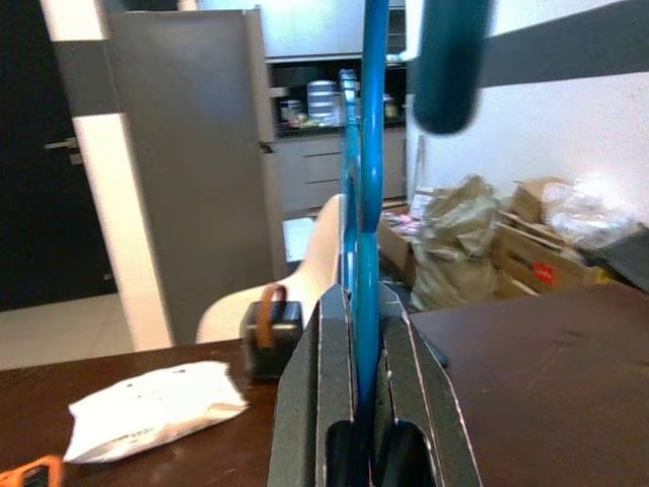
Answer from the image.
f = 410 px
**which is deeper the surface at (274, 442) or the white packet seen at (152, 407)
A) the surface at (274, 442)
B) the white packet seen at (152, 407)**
B

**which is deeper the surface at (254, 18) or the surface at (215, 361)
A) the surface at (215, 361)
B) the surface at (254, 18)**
B

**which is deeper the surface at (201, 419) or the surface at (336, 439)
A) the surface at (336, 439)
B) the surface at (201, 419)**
B

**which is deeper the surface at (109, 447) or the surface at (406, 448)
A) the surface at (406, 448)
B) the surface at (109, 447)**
B

